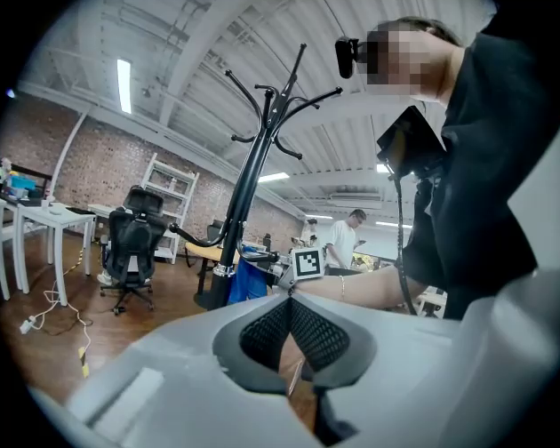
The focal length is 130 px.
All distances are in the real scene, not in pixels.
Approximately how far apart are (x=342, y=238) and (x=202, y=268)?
1.985 m

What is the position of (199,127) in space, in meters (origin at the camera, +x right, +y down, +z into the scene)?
(-1.795, -2.138, 2.362)

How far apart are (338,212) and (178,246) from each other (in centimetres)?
500.9

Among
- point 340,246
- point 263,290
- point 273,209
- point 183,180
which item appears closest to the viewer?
point 263,290

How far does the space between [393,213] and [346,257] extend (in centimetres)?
325.2

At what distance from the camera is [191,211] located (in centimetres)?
301.3

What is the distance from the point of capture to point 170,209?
8.567 feet

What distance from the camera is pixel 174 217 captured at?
269.3 cm

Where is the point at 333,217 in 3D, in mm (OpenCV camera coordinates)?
(1964, -247, 4691)

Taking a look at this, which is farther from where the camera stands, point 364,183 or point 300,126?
point 364,183

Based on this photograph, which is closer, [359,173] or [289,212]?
[359,173]

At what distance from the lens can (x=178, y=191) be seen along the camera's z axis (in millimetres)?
2720

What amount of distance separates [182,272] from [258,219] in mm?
2960

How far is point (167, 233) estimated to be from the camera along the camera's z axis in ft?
7.311

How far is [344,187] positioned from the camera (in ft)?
11.106

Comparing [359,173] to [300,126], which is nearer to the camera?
[300,126]

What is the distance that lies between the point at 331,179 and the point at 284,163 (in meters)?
1.197

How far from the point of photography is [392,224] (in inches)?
139.37

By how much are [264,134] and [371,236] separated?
523.6 centimetres

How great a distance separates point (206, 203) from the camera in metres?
3.285

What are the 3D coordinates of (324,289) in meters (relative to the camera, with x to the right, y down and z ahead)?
(0.097, 0.143, 0.267)

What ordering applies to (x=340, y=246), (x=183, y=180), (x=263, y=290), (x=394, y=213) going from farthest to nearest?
(x=394, y=213) → (x=183, y=180) → (x=340, y=246) → (x=263, y=290)

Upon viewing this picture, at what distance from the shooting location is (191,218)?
3.026 metres
